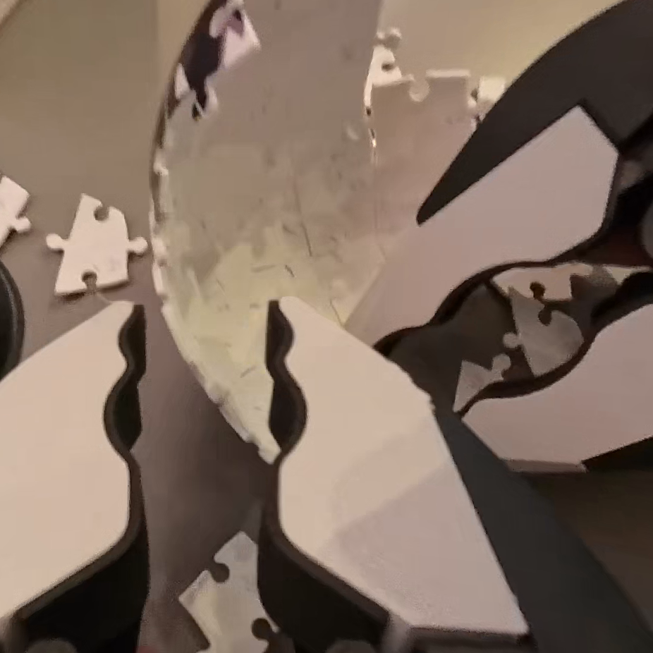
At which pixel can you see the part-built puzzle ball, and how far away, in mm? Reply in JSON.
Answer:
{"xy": [268, 151], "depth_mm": 183}

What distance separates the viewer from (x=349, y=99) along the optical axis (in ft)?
0.610

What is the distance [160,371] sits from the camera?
178 mm

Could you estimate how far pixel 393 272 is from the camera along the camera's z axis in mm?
157

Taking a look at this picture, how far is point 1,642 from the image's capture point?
0.053 m

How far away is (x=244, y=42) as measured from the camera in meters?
0.101

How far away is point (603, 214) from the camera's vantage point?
13.5cm

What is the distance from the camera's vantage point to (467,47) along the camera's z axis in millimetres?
267

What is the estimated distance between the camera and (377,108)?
0.625ft
